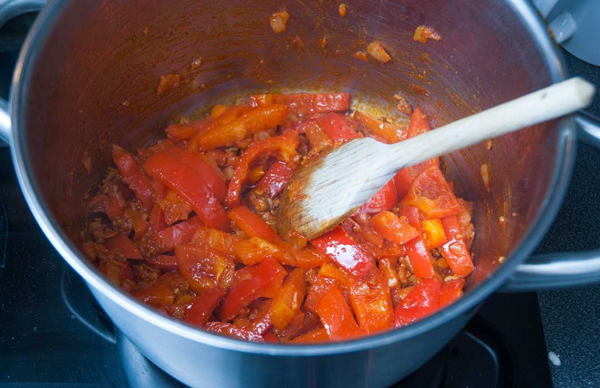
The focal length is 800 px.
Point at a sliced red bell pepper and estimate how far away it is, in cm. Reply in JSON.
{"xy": [305, 101], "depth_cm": 51.4}
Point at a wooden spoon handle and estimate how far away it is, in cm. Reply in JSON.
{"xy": [495, 122], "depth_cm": 35.1}
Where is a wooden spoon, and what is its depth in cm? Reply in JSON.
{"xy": [383, 162], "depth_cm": 39.4}
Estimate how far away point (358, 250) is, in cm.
43.3
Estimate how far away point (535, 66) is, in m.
0.38
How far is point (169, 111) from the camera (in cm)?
49.7
